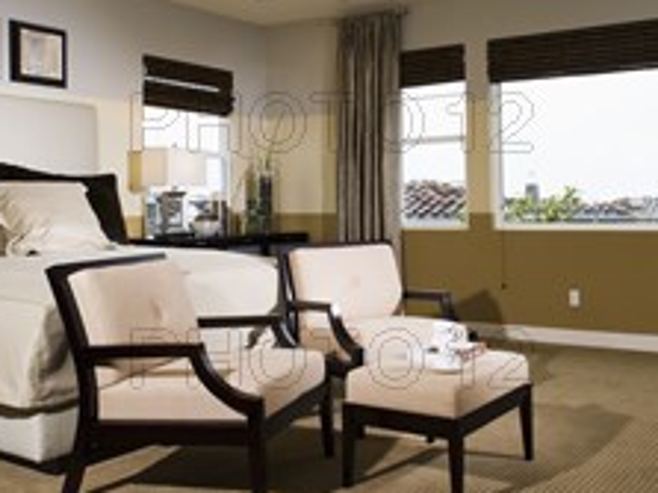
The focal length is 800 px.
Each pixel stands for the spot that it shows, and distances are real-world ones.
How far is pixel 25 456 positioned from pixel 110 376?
1.91ft

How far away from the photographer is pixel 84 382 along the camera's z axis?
105 inches

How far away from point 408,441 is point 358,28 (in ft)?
12.4

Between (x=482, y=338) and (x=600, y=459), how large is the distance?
274 cm

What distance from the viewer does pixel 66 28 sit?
5.27 meters

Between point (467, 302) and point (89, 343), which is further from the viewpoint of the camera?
point (467, 302)

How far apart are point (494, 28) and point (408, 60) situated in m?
0.72

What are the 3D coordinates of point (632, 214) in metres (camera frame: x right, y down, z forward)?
(2.03, -0.22, 5.09)

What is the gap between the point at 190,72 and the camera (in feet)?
20.0

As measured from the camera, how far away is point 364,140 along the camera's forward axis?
6101 mm

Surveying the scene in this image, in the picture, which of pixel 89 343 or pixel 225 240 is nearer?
pixel 89 343

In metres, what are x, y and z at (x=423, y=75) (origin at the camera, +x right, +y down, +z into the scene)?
(0.73, -1.29, 5.89)

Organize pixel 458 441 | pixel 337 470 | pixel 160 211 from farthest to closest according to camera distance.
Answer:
pixel 160 211 → pixel 337 470 → pixel 458 441

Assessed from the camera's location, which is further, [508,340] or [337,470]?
[508,340]

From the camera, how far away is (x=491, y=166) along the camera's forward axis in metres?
5.64

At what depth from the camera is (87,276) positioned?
8.92 ft

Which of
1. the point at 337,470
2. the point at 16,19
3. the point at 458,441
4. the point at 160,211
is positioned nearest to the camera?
the point at 458,441

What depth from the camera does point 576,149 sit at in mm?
5331

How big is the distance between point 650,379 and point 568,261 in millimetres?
1297

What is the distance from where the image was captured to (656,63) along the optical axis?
4.84 meters

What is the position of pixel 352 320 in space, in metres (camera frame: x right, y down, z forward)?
(0.13, 0.34, 3.79)

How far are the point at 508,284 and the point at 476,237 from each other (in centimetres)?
42

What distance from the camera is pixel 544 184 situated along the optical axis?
547 centimetres
